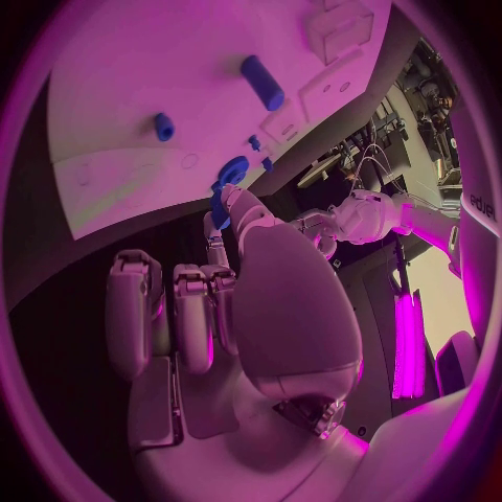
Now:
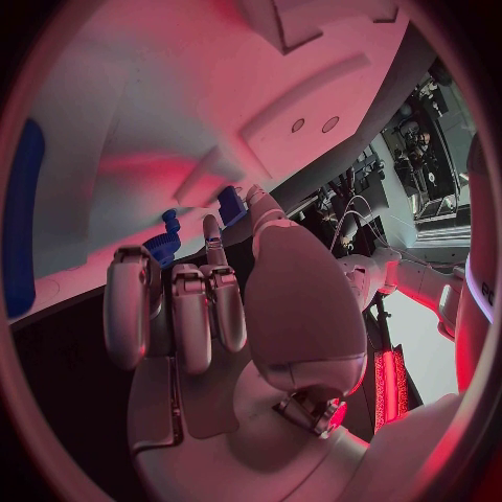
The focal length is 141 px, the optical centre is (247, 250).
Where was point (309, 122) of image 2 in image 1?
[332, 86]
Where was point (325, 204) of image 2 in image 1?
[348, 163]
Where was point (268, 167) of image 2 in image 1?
[308, 113]
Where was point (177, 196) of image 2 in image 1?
[263, 124]
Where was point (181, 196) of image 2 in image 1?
[266, 124]
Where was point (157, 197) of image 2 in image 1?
[254, 122]
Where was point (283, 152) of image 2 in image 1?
[318, 104]
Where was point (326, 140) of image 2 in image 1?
[343, 97]
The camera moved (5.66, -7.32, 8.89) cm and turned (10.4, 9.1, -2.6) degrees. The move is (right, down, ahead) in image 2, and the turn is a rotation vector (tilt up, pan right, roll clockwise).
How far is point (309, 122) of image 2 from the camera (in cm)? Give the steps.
In image 1: (332, 86)
Lens distortion: too large to triangulate
Depth by eye ≈ 9.3 cm
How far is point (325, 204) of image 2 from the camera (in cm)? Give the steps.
In image 1: (348, 163)
Lens distortion: too large to triangulate
Depth by eye ≈ 130.4 cm
